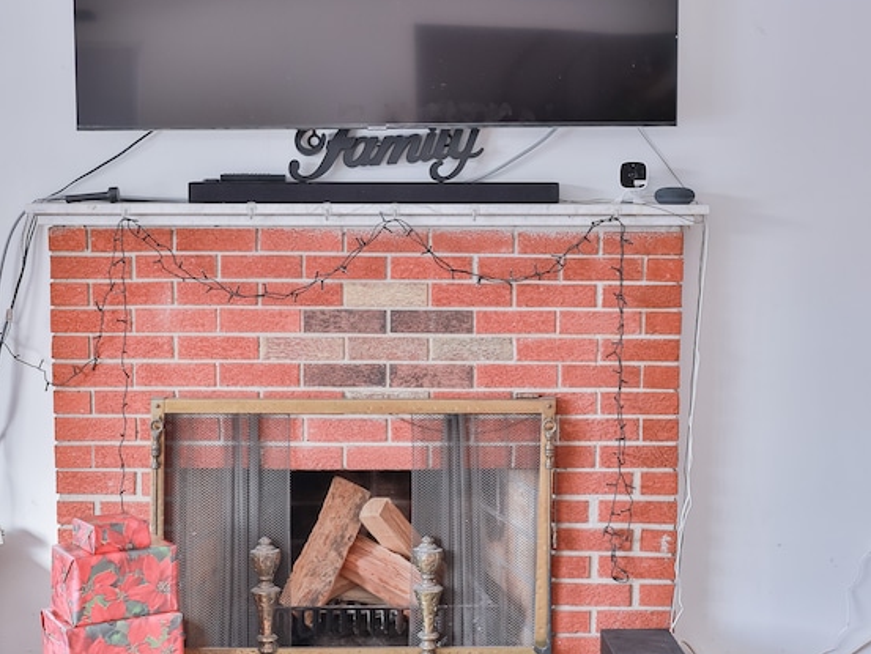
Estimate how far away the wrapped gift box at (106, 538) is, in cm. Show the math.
Edge pixels: (70, 537), (151, 535)
Actual size ≈ 16.1 cm
Apparent size = √((151 − 70)² + (537 − 535)²) = 81 px
Focal length ≈ 1220 px
Distance from the camera = focal length × actual size / apparent size = 1220 × 16.1 / 81 = 242.5 cm
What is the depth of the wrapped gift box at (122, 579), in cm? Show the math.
Edge pixels: (51, 586), (178, 583)
Actual size ≈ 24.9 cm
Apparent size = √((178 − 51)² + (586 − 583)²) = 127 px
Distance from the camera = focal length × actual size / apparent size = 1220 × 24.9 / 127 = 239.2 cm
